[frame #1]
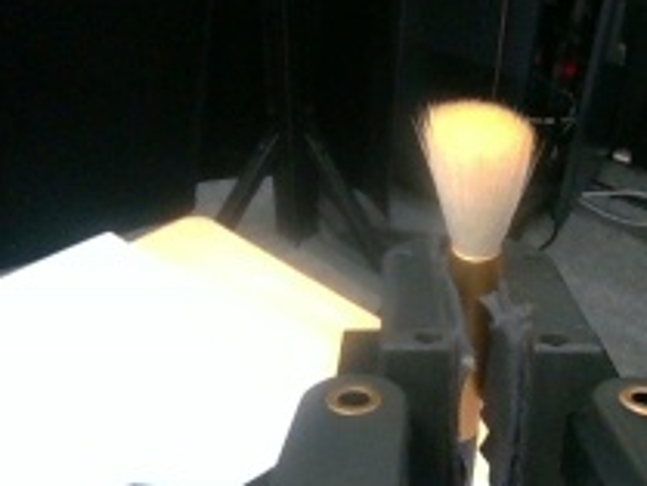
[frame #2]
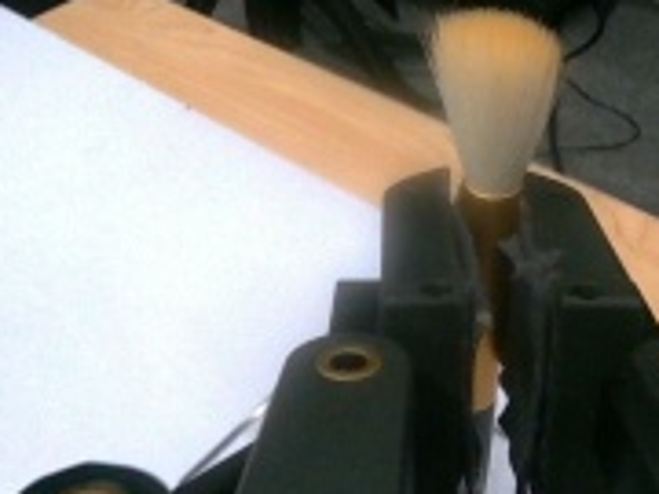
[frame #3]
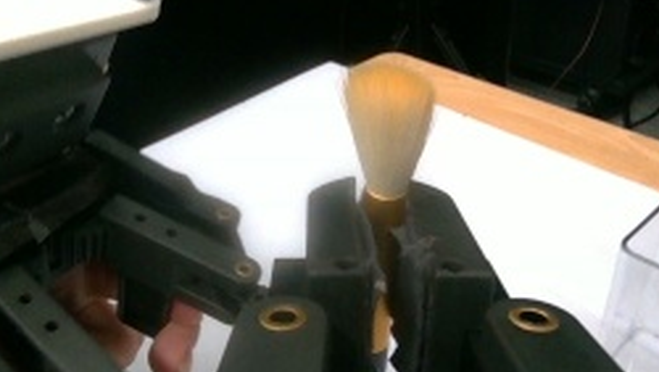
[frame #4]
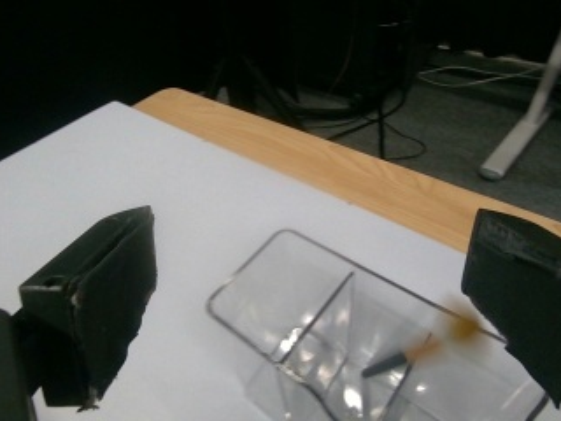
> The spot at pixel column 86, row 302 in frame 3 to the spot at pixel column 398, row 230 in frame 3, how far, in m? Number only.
0.14
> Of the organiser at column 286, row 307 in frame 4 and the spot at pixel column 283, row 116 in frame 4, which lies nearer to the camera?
organiser at column 286, row 307 in frame 4
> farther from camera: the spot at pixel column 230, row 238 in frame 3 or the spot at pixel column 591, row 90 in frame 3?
spot at pixel column 591, row 90 in frame 3
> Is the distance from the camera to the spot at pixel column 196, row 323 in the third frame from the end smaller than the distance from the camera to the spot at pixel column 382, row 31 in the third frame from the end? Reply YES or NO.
YES
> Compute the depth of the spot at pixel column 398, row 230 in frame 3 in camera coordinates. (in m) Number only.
0.09
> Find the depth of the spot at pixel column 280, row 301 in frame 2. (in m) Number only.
0.35
